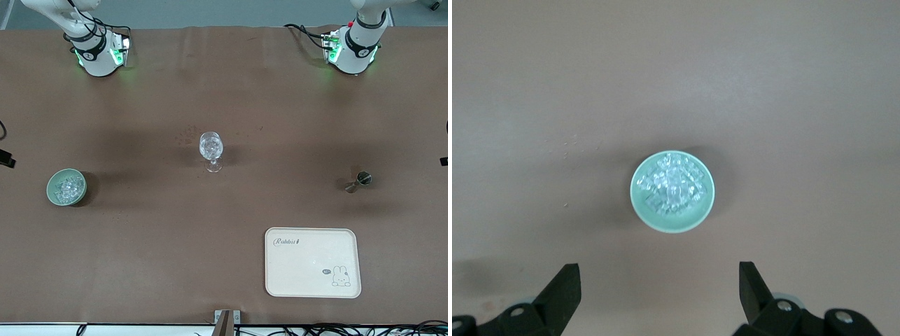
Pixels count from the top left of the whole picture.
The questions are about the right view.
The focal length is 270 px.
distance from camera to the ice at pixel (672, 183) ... 0.456 m
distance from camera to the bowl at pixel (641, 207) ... 0.454 m
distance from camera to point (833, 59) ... 0.434 m
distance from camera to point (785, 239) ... 0.495 m
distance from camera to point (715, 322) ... 0.533 m
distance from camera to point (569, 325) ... 0.543 m
